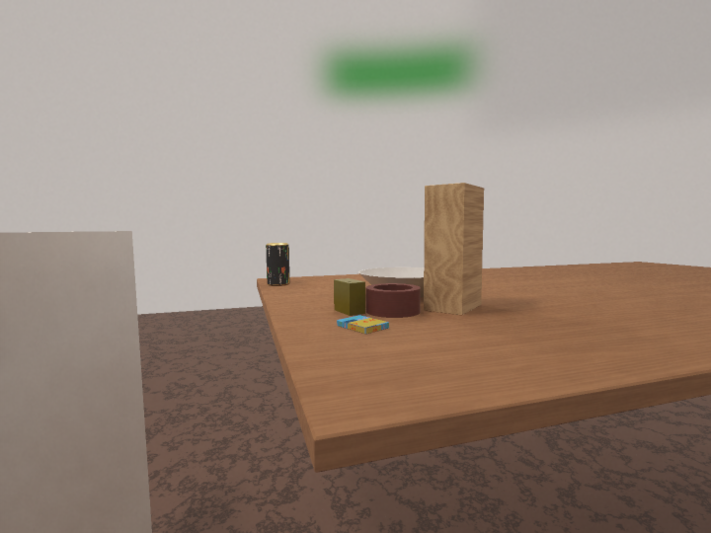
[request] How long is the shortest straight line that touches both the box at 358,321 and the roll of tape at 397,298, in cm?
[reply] 5
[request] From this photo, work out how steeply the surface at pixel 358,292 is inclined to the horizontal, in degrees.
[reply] 90
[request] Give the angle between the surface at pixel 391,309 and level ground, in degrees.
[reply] 90
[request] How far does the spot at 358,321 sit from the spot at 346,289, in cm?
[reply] 10
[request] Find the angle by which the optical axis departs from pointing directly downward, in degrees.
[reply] 84
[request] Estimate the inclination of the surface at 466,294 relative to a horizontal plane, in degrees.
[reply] 90
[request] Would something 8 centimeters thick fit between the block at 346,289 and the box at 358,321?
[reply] No.
